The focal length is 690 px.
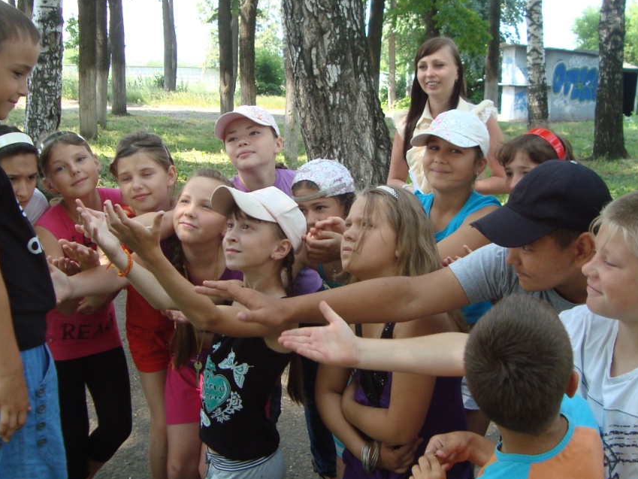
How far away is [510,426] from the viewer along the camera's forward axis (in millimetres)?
1438

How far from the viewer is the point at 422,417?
2.06 meters

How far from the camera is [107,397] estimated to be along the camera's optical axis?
2.80m

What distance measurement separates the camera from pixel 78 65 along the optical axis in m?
13.4

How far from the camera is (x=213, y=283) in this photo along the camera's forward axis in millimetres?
2039

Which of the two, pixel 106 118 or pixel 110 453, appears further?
pixel 106 118

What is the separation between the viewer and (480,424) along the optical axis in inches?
103

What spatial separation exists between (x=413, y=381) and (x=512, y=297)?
57cm

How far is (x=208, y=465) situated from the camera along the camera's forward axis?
2.36 m

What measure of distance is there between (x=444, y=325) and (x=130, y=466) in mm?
2067

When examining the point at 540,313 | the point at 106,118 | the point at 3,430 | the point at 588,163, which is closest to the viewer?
the point at 540,313

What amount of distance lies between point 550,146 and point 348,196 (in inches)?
34.7

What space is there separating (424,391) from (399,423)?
0.13 m

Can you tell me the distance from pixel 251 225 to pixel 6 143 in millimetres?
1088

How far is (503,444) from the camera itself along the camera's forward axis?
4.97 feet

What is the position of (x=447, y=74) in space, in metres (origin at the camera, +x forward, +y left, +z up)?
(3.72, -0.70, 0.90)

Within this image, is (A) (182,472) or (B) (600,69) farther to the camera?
(B) (600,69)

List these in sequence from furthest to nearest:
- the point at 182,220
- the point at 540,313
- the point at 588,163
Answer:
the point at 588,163 > the point at 182,220 > the point at 540,313

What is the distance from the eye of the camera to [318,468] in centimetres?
313

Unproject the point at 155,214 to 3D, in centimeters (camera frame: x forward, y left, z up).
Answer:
(205, 49, 7)

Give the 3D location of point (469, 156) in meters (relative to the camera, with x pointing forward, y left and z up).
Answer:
(2.79, -0.61, 0.34)

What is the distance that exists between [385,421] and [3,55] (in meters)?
1.53

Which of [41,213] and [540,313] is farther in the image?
[41,213]
